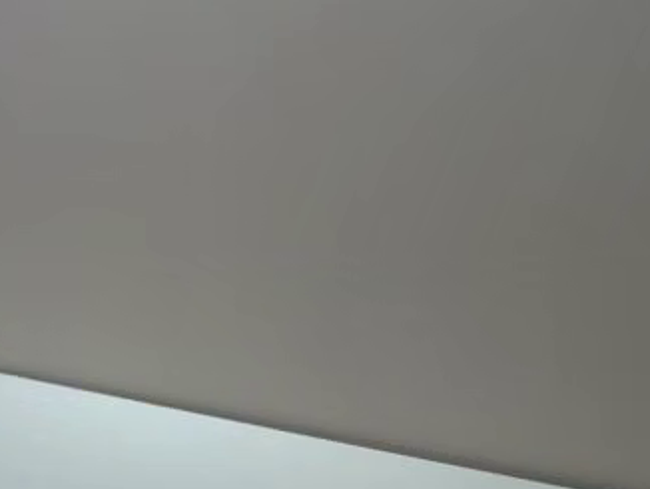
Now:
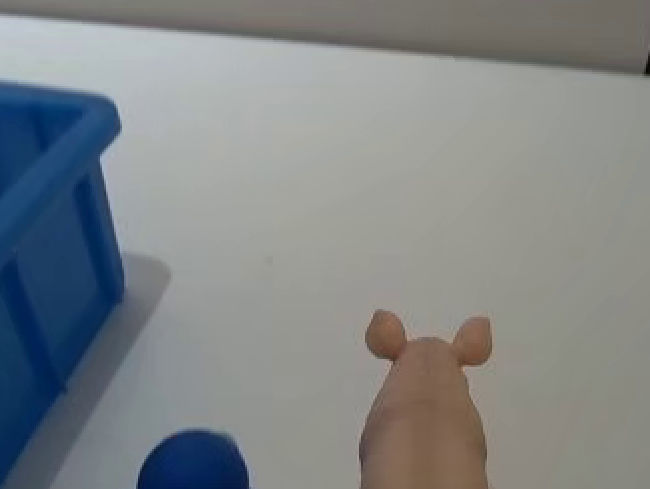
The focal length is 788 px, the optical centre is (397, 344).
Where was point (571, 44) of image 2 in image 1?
out of view
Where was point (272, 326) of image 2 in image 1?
out of view
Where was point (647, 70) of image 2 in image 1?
out of view
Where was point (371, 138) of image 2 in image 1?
out of view
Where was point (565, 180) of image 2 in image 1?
out of view
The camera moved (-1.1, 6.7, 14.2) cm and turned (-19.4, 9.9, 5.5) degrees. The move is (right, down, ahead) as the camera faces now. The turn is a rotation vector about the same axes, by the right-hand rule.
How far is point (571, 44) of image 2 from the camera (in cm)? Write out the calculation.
Same point in image 1: out of view, so can't triangulate
Estimated depth ≈ 46.5 cm
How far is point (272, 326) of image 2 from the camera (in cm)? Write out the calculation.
Same point in image 1: out of view, so can't triangulate
Estimated depth ≈ 29.3 cm
